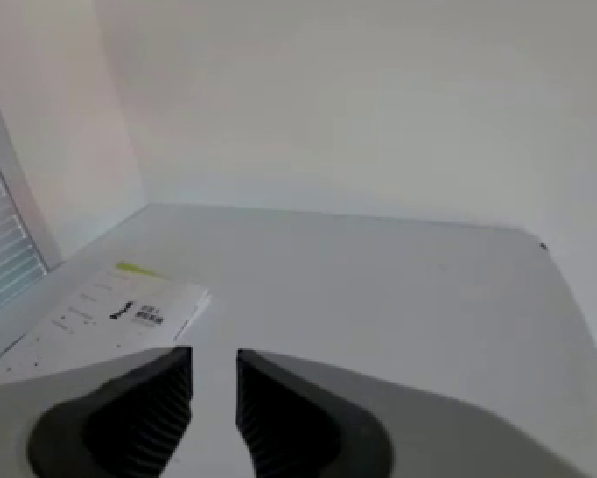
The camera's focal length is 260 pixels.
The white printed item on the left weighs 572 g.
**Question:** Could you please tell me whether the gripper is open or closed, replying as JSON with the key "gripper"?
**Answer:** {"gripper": "open"}

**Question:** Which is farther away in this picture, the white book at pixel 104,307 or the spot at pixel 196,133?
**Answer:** The spot at pixel 196,133.

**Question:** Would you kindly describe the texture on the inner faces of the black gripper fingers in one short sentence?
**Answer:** The inner faces of the fingers have a ridged texture.

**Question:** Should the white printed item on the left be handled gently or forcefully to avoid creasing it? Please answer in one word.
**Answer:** Gently

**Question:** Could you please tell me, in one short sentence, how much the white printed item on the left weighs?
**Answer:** The white printed item weighs 572 g.

